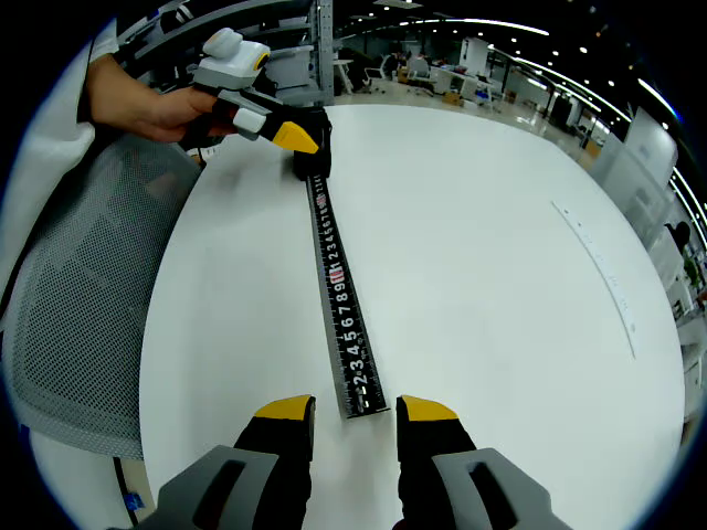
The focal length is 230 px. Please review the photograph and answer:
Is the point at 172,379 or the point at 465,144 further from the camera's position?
the point at 465,144

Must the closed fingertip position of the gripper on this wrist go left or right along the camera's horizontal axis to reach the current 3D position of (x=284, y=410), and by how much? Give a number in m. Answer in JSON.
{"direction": "left", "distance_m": 0.035}

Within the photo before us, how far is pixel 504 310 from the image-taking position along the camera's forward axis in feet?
0.543

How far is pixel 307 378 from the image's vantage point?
0.465 ft

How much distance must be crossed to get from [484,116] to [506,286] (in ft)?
13.246

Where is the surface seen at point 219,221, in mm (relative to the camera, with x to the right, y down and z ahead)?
(-159, -70, 233)

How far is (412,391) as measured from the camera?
13.8 cm

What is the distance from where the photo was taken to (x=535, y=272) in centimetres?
18.6

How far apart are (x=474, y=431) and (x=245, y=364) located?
0.165m

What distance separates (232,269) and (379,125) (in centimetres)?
39.5

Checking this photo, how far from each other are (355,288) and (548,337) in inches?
7.02

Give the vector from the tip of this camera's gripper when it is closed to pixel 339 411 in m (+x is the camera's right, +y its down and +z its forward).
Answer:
(-0.014, 0.020, 0.006)

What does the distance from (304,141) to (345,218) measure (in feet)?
0.343

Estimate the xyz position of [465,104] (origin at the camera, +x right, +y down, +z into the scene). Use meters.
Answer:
(1.890, -3.060, 2.861)

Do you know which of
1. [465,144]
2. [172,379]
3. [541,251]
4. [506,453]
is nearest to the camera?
[506,453]

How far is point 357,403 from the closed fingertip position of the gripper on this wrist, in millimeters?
14

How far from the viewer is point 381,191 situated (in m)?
0.254

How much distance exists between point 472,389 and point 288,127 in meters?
0.294

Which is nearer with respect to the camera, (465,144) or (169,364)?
(169,364)

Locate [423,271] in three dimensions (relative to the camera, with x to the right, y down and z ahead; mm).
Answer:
(55, -8, 187)

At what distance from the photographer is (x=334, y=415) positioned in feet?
0.424

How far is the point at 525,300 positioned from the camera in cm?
17.0

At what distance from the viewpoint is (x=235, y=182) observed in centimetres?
28.2

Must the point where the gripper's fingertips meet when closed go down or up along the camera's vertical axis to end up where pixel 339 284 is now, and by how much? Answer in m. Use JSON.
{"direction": "up", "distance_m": 0.059}

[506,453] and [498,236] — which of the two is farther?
[498,236]

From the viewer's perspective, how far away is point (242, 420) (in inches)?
4.86

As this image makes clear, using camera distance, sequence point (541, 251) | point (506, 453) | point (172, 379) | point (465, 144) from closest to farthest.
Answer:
point (506, 453), point (172, 379), point (541, 251), point (465, 144)
